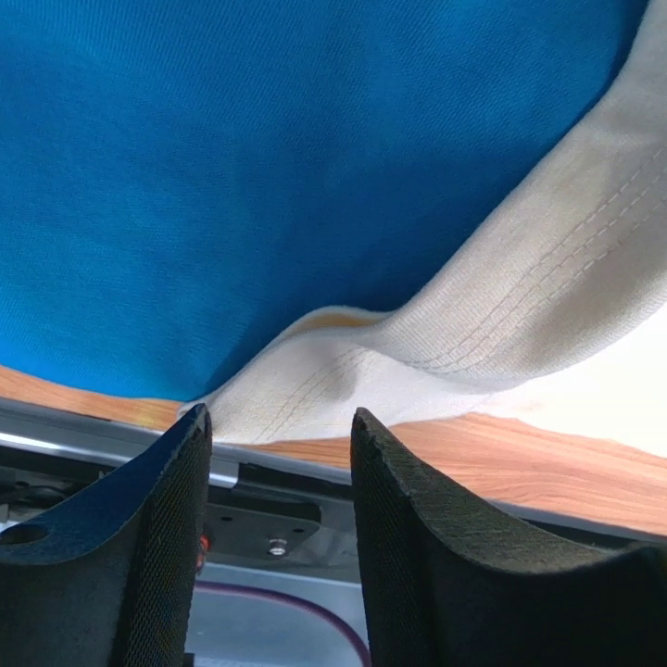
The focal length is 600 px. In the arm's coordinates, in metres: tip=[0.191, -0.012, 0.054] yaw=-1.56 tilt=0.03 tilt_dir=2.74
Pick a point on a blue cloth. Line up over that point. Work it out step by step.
Blue cloth: at (99, 168)
Going straight down, the gripper lands at: (280, 378)
Gap right in the image ≈ -0.033 m
Gap up in the image ≈ 0.061 m
Image right, in the arm's axes = (cos(yaw), sin(yaw)) = (cos(-1.56), sin(-1.56)) = (0.011, -1.000)
Image up, in the arm's axes = (-sin(yaw), cos(yaw)) = (1.000, 0.011)
Move = gap right × image right + gap up × image up = -0.033 × (0.011, -1.000) + 0.061 × (1.000, 0.011) = (0.061, 0.034) m
Goal = tip + move = (0.191, -0.012) + (0.061, 0.034) = (0.252, 0.022) m
Length of the move = √(0.061² + 0.034²) = 0.070 m
Lined up to begin with (within 0.02 m)? 0.070 ≥ 0.02, so no
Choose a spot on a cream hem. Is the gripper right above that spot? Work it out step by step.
Cream hem: at (572, 236)
Going straight down, the gripper lands at: (280, 378)
Gap right in the image ≈ 0.057 m
Gap up in the image ≈ 0.051 m
Image right, in the arm's axes = (cos(yaw), sin(yaw)) = (cos(-1.56), sin(-1.56)) = (0.011, -1.000)
Image up, in the arm's axes = (-sin(yaw), cos(yaw)) = (1.000, 0.011)
Move = gap right × image right + gap up × image up = 0.057 × (0.011, -1.000) + 0.051 × (1.000, 0.011) = (0.052, -0.056) m
Goal = tip + move = (0.191, -0.012) + (0.052, -0.056) = (0.243, -0.068) m
Length of the move = √(0.052² + (-0.056)²) = 0.076 m
Lined up (within 0.02 m)? 0.076 ≥ 0.02, so no
